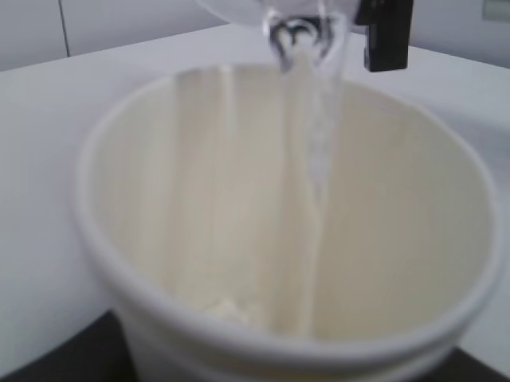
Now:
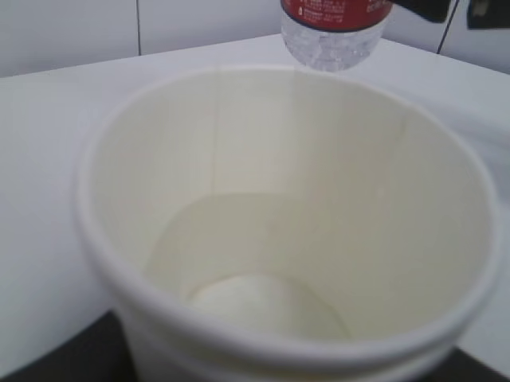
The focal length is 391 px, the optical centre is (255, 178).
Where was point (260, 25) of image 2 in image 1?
[196, 18]
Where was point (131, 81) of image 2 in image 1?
[57, 84]
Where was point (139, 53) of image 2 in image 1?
[68, 55]
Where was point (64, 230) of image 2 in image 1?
out of view
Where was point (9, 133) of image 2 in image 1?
out of view
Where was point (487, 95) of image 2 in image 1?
[419, 74]
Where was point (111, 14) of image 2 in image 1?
[31, 15]
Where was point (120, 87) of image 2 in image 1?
[45, 91]
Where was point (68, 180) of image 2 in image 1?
out of view
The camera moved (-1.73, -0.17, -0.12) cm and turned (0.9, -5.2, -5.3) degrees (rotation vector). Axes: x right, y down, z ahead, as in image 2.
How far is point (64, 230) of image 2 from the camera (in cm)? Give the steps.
In image 1: out of view, so can't triangulate
Estimated depth ≈ 17.1 cm
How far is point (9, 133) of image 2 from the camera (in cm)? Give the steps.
In image 1: out of view, so can't triangulate
Estimated depth ≈ 23.5 cm
